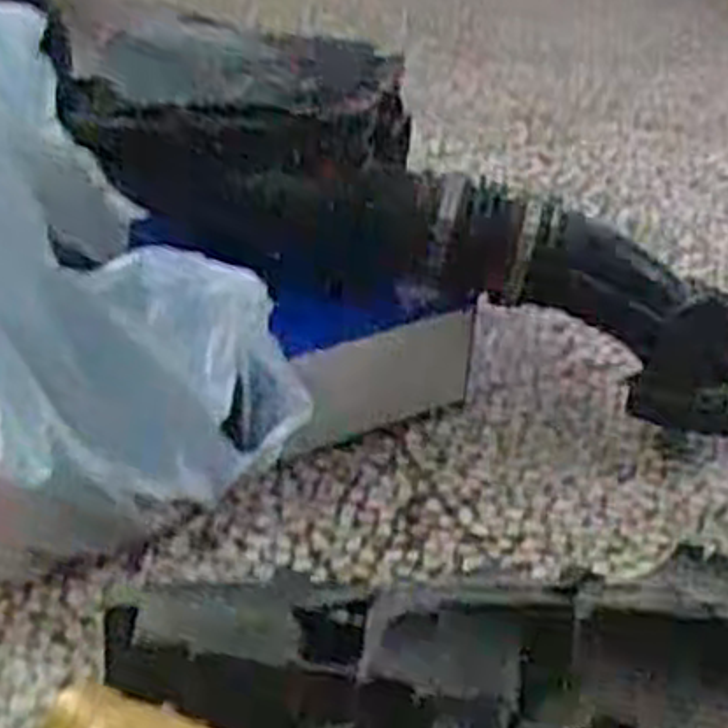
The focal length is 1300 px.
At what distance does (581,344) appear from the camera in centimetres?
98.4

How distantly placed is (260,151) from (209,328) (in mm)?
167

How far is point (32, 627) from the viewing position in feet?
2.33

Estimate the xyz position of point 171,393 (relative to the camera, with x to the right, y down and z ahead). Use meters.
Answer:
(-0.104, 0.017, 0.712)

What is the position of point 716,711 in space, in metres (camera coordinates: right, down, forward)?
(0.165, 0.162, 0.591)

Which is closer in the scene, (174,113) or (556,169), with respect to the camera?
(174,113)

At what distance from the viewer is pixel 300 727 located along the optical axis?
1.954 feet

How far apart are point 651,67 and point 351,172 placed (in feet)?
2.53

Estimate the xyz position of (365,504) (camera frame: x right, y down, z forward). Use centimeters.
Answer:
(0.1, 8.8, 81.4)

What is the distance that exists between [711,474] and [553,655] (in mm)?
297

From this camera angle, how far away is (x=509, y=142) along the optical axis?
131.6 centimetres

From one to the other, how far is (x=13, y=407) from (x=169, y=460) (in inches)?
3.50

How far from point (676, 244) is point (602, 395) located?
0.967ft

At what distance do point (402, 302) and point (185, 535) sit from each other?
0.21 m

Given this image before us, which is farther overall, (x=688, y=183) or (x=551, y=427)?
(x=688, y=183)

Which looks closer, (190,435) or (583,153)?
(190,435)

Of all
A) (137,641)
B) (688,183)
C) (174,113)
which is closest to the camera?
(137,641)

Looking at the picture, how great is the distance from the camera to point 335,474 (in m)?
0.84

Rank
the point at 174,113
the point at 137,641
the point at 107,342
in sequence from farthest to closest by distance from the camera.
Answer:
the point at 174,113 → the point at 107,342 → the point at 137,641

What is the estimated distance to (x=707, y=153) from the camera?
132.5cm

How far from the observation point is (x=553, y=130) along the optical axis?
1351 millimetres

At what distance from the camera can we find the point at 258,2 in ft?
6.05

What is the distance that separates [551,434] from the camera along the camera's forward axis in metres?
0.89
